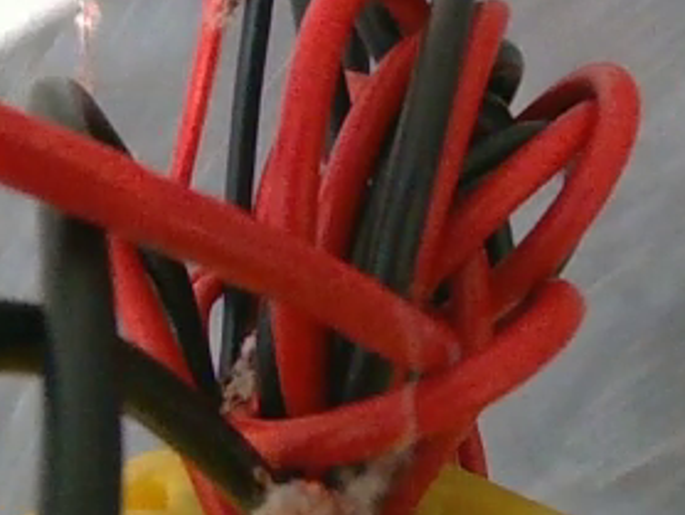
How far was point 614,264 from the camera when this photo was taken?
0.190m

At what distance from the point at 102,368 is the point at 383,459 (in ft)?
0.087

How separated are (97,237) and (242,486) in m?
0.023

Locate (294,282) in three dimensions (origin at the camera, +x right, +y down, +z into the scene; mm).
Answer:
(-3, 2, 64)

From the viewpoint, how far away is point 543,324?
8.0 centimetres

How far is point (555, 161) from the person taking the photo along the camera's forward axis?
0.083 m

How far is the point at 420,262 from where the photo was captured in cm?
7.4

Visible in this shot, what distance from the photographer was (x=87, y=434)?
0.053 m

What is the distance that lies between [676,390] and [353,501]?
12.6 cm

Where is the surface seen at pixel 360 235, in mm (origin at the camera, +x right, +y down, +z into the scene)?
(1, -2, 77)

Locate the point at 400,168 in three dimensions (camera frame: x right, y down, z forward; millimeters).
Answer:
(4, -7, 75)

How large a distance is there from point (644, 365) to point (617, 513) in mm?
29

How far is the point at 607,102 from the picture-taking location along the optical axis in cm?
8.4

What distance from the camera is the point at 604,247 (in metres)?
0.191

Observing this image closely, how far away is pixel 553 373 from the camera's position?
0.198 m

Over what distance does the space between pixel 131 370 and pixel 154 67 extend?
219mm

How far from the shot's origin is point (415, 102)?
0.250ft

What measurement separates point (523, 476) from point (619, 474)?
0.066 ft
